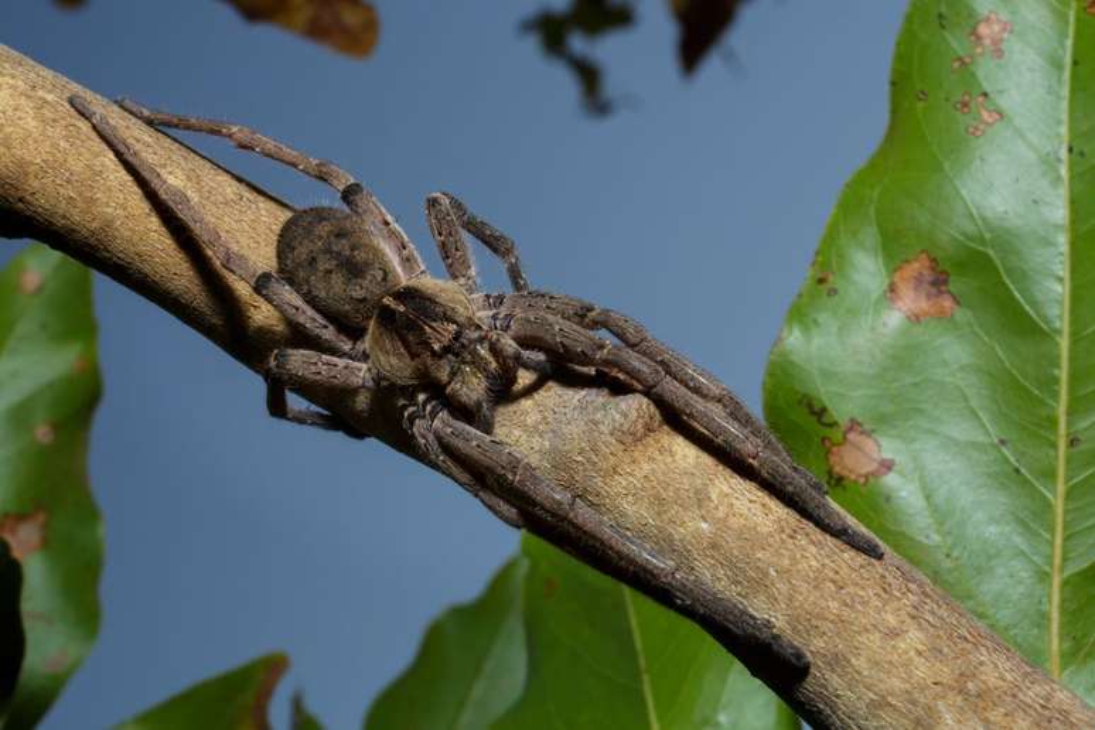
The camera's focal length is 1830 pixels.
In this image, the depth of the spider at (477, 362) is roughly 0.184 m.
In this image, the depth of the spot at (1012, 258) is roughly 0.167 m.
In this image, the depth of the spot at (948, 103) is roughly 0.171 m.
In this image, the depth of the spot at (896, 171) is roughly 0.170 m.
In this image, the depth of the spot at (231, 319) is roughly 0.165 m.
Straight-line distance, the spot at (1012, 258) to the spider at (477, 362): 0.053 m.
